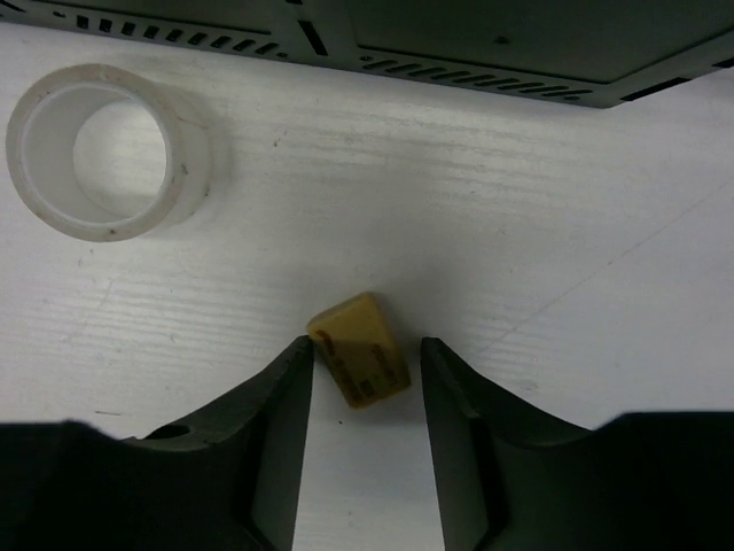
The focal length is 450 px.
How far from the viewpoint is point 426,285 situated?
0.146m

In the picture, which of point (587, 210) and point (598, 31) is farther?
point (587, 210)

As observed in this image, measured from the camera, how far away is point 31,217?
14.6 centimetres

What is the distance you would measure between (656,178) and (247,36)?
0.409 ft

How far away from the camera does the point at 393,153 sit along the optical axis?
5.43 inches

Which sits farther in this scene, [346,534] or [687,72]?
[346,534]

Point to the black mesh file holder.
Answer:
[516,35]

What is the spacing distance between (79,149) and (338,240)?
87mm

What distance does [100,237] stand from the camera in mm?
129

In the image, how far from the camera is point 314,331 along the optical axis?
14.0 centimetres

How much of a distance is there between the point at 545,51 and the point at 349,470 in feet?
0.465

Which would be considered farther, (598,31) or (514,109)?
(514,109)

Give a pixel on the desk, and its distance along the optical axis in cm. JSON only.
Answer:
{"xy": [539, 264], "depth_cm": 14.4}

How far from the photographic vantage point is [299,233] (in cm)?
14.4

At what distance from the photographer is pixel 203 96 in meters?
0.136

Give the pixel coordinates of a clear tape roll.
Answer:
(185, 172)

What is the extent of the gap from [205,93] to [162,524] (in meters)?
0.124

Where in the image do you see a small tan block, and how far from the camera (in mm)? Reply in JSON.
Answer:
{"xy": [361, 367], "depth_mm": 141}

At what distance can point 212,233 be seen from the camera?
0.145 m

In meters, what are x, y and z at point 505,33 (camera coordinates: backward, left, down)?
(-0.086, -0.025, -0.047)

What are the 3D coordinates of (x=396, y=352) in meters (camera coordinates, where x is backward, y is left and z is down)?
(-0.141, -0.007, 0.023)
